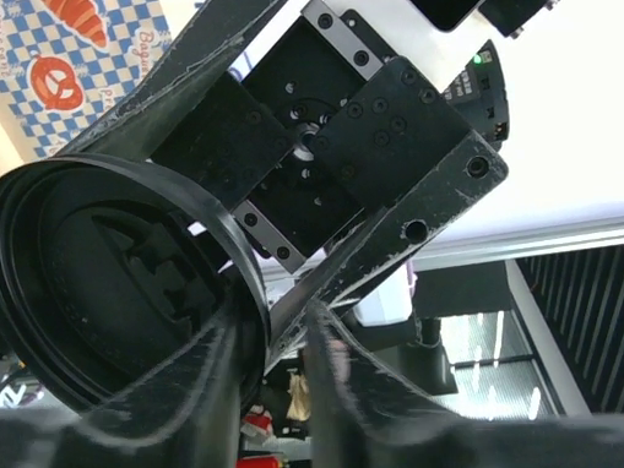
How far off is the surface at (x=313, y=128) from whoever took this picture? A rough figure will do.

It's roughly 22 centimetres from the lens.

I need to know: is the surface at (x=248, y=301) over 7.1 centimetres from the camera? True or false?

true

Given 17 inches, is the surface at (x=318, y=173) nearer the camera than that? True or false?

true

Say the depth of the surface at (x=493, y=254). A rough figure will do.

The surface at (x=493, y=254) sits about 89 centimetres away.

